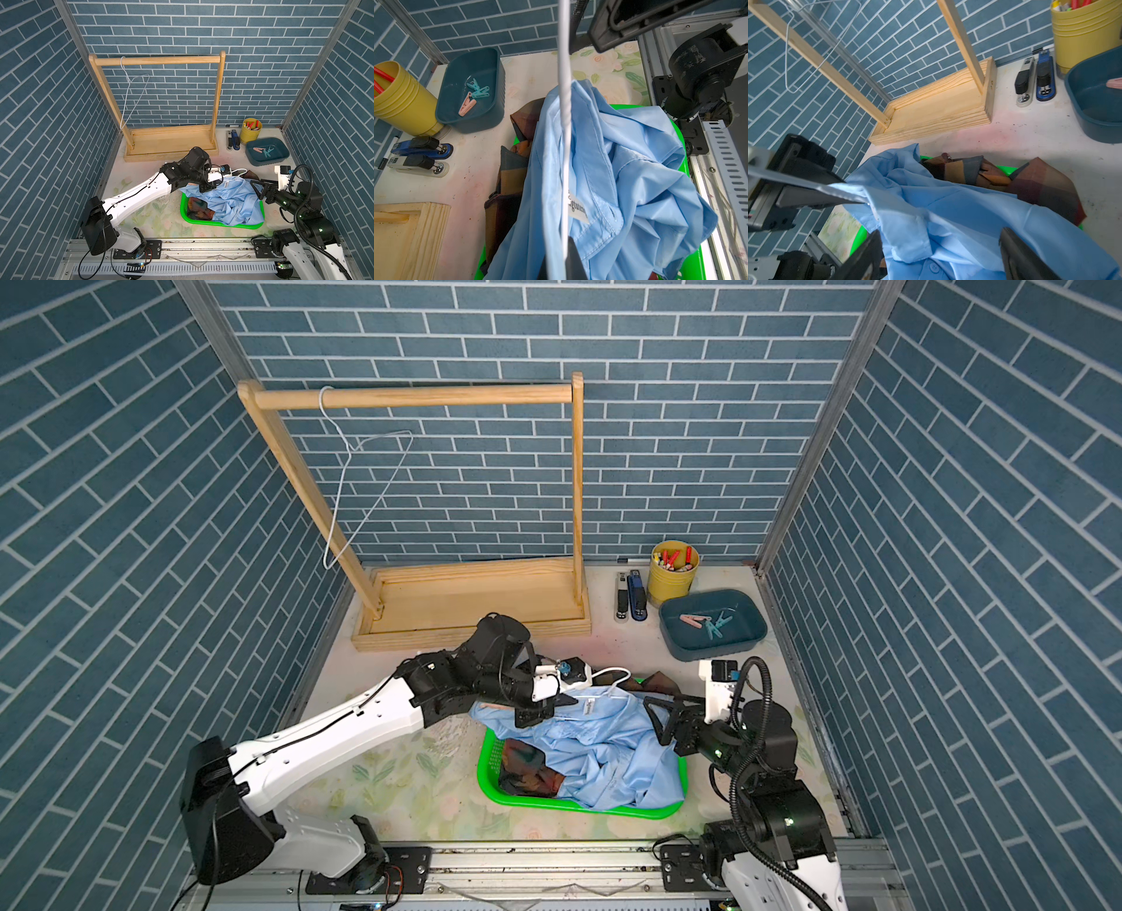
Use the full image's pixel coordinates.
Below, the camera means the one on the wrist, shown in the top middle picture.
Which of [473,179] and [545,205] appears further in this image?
[473,179]

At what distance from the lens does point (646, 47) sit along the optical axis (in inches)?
18.25

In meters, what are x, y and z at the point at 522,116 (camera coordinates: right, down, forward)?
(-0.065, -0.035, 0.265)

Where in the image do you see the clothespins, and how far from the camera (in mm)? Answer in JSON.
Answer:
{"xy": [474, 95], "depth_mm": 481}

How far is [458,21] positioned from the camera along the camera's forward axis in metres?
0.540

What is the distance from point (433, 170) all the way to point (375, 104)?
0.519 feet

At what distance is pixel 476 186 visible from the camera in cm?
35.3

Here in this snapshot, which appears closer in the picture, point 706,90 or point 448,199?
point 706,90

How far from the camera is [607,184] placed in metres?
0.134

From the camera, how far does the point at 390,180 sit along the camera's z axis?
400 millimetres

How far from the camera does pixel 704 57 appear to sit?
0.233 meters

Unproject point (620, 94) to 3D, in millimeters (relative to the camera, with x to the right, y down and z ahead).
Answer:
(154, -108, 413)

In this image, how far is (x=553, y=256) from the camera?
6.2cm

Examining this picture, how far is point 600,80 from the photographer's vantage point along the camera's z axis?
0.443 metres

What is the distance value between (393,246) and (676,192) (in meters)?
0.521

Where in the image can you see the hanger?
[564, 96]

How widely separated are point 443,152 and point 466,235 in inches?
8.05

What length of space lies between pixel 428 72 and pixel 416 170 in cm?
41.7

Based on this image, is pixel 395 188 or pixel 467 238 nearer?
pixel 467 238
